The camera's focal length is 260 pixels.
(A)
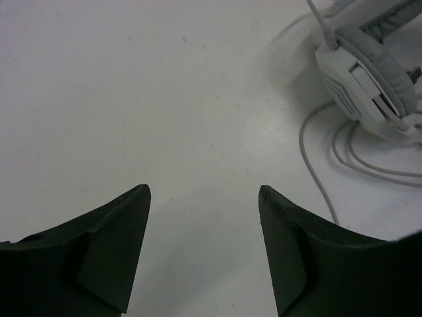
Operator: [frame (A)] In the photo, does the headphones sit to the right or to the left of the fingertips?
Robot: right
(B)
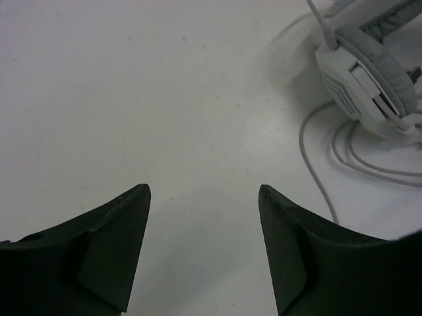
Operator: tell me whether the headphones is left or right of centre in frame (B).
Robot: right
